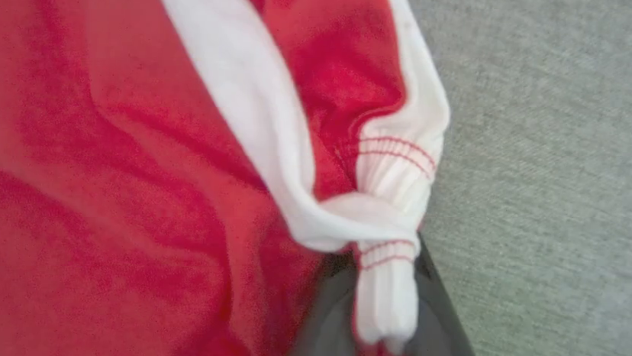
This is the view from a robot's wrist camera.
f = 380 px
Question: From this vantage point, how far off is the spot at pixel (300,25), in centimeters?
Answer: 9.3 centimeters

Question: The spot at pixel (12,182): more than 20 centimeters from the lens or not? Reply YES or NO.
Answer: NO

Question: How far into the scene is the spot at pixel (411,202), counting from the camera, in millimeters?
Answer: 85 millimeters

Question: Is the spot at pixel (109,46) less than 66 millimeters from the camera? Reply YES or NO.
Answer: NO

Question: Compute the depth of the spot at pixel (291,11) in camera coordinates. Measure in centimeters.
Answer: 9.3 centimeters

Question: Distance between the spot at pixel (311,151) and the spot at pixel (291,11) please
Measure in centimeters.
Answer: 3.4 centimeters

